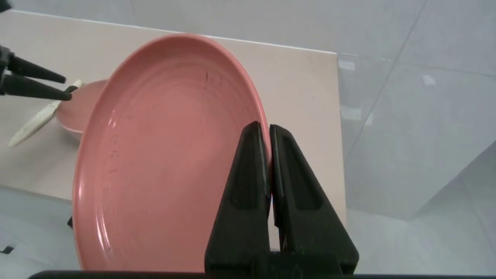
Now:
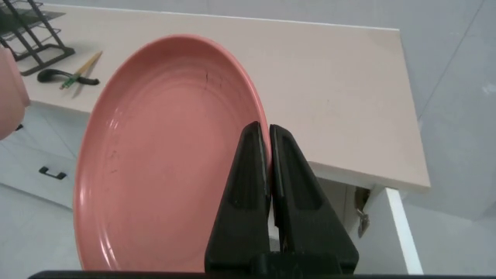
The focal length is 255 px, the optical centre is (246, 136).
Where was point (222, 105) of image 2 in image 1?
moved
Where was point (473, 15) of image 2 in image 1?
[405, 43]
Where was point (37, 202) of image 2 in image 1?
out of view
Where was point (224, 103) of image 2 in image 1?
moved
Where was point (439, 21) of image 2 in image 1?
[375, 47]
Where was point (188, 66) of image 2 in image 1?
moved
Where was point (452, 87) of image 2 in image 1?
[389, 109]
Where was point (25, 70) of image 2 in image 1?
out of view
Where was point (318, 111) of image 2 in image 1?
hidden
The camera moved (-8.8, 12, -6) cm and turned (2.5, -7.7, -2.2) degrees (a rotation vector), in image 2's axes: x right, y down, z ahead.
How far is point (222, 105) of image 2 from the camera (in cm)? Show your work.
Match in image 1: it moved, so can't triangulate
Estimated depth: about 15.2 cm
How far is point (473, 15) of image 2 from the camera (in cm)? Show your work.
Match in image 1: (405, 43)
Lens distortion: small
With the camera's turn undone = (405, 43) rotated by (-2.5, 7.7, 2.2) degrees = (458, 54)
Disparity in y = 54 - 15 = 39 px
Pixels from centre = 54 - 136 = -82 px
Depth = (focal length * move down - pixels from centre * move ahead) / disparity = (255 * 12 - (-82) * (-6)) / 39 = (3060 - 492) / 39 = 2568 / 39 = 65.8 cm
